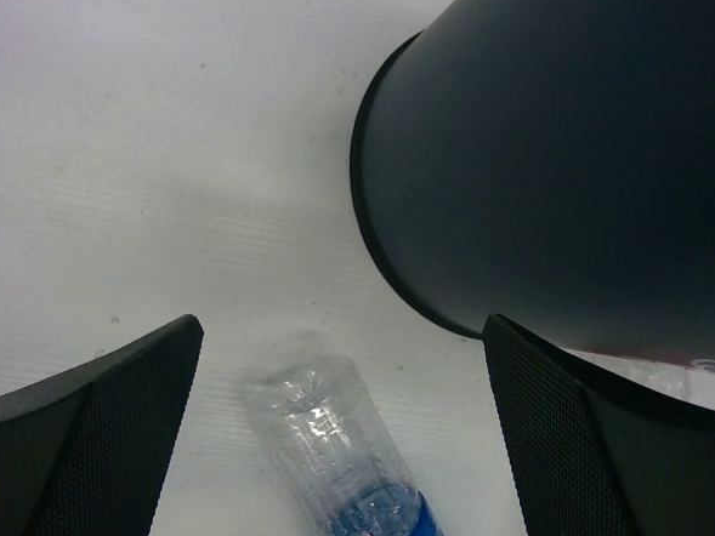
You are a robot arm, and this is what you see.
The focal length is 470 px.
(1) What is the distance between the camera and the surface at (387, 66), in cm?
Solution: 31.0 cm
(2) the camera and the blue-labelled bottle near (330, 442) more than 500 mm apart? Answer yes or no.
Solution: no
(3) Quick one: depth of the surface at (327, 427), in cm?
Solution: 29.7 cm
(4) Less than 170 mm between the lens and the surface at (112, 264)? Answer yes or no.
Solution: no
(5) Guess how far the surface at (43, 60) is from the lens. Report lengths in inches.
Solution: 9.8 in
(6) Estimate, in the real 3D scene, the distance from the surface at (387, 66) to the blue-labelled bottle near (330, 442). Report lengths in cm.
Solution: 24.5 cm
